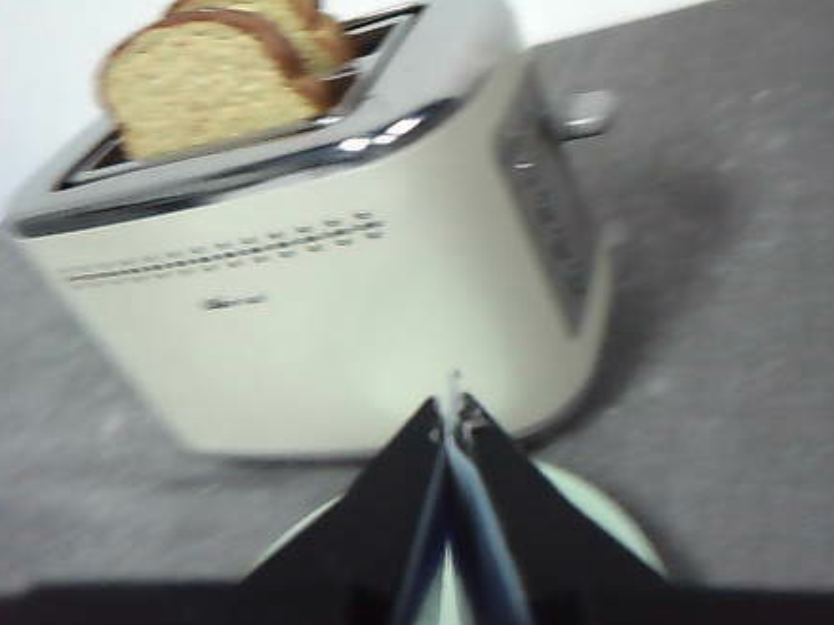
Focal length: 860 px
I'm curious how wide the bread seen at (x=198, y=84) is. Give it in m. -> That'd be about 0.052 meters.
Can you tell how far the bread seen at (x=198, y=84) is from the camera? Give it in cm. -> Around 35.7 centimeters.
